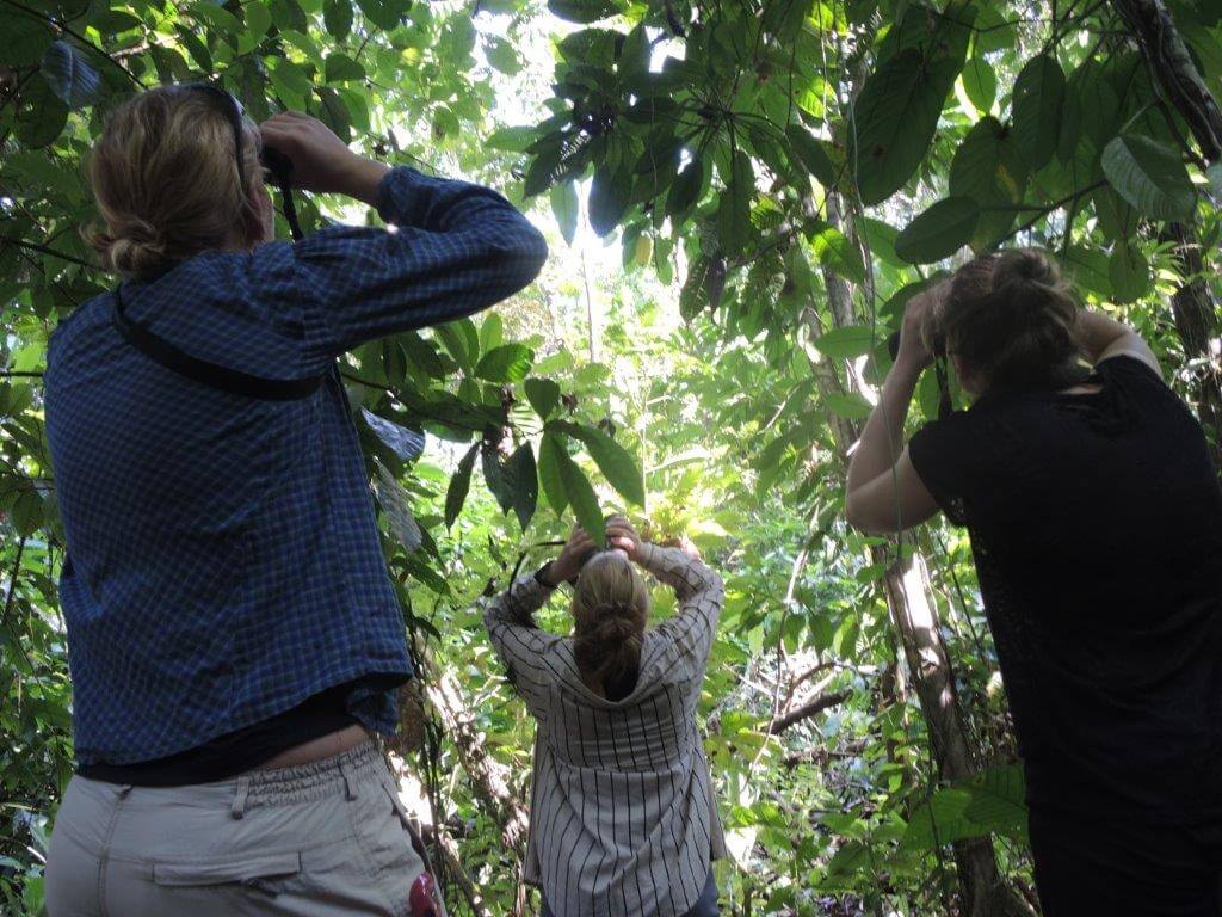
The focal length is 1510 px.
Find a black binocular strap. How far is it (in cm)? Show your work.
Position in the image: (209, 368)
Endpoints: (111, 319), (309, 395)
Apparent span = √((309 - 111)² + (395 - 319)²) = 212 px
Actual span ≈ 25.5 cm
Depth = focal length · actual span / apparent span = 1510 · 25.5 / 212 = 181.6 cm
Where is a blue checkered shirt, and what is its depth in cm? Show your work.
Position in the image: (246, 477)
Endpoints: (104, 761), (397, 168)
Apparent span = √((397 - 104)² + (761 - 168)²) = 661 px
Actual span ≈ 79.8 cm
Depth = focal length · actual span / apparent span = 1510 · 79.8 / 661 = 182.3 cm
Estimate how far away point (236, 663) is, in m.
1.761
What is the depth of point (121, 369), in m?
1.855
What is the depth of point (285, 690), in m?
1.757
